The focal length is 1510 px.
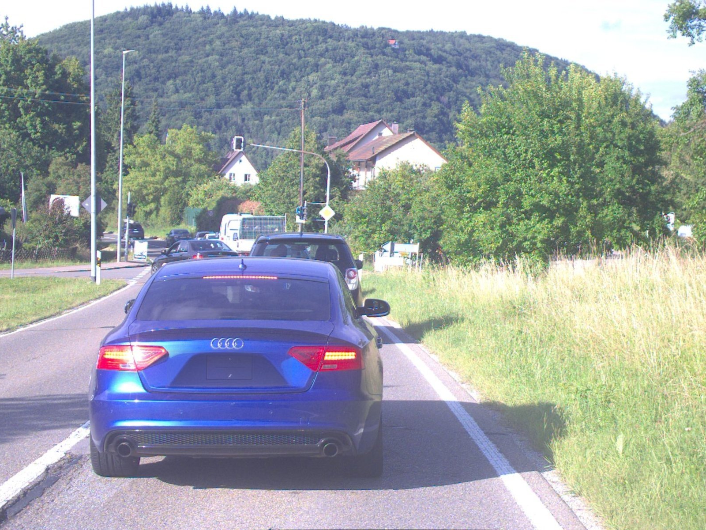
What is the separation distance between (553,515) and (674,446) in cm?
153

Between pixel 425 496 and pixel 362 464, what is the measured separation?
1.44 feet

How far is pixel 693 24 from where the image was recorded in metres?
37.3

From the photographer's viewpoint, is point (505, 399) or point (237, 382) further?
point (505, 399)

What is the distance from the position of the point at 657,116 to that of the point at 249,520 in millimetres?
48891

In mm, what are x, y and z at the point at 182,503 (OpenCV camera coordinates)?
(-980, 1362, 8707)

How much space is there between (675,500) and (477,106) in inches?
1375

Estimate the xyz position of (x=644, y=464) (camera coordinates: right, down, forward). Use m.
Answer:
(1.82, 1.23, 9.39)

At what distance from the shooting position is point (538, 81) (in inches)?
1684

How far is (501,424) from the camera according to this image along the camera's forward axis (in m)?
12.6

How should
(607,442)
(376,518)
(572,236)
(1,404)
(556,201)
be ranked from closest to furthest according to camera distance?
(376,518) → (607,442) → (1,404) → (556,201) → (572,236)

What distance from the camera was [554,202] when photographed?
40.9 meters

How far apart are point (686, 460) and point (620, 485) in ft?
1.79

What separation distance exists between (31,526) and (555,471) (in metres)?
3.79

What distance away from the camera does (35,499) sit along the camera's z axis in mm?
8903

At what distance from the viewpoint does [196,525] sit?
806 cm

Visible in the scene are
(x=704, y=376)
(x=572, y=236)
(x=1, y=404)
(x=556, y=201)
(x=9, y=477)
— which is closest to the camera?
(x=9, y=477)

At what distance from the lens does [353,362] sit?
8.72m

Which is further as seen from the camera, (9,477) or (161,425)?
(9,477)

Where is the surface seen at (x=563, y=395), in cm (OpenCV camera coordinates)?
(188, 116, 1350)

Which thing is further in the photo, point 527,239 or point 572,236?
point 572,236

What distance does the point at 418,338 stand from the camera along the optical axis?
917 inches

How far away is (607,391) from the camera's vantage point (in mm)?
12816
